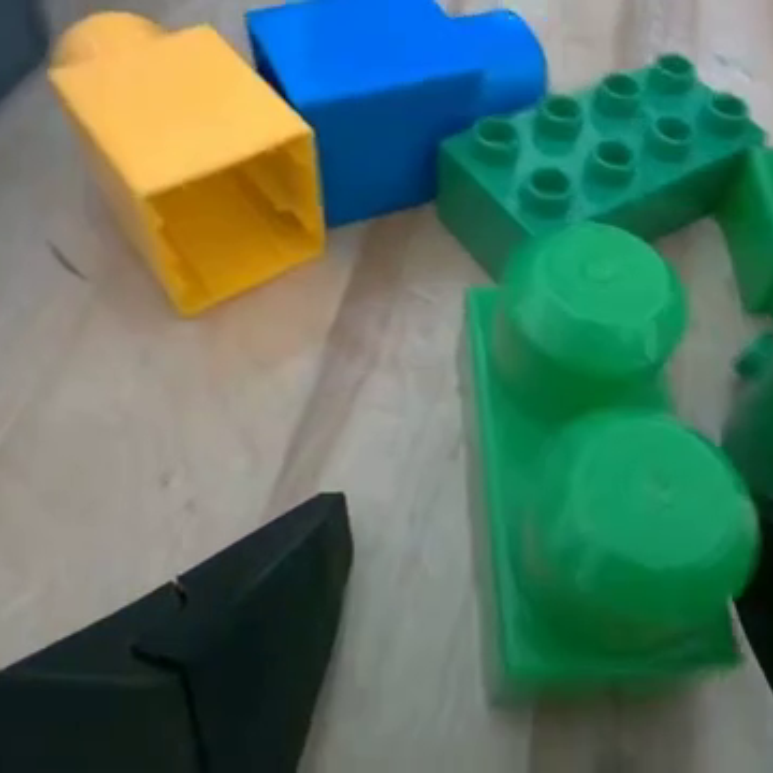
**Question:** Identify which of the yellow brick located at (x=190, y=151) and the green two-stud brick located at (x=606, y=460) is closer to the gripper's fingertips.
**Answer:** The green two-stud brick.

**Question:** Could you check if the green two-stud brick located at (x=606, y=460) is to the left or right of the blue brick located at (x=396, y=76) in this image?
**Answer:** Right.

**Question:** Would a 25 millimeters advance of the gripper push its fingertips past the spot where they're even with the blue brick located at (x=396, y=76)?
**Answer:** Nope.

**Question:** Compared to the green two-stud brick located at (x=606, y=460), which way vertically is the blue brick located at (x=396, y=76) in the image, down or up?
**Answer:** Up.

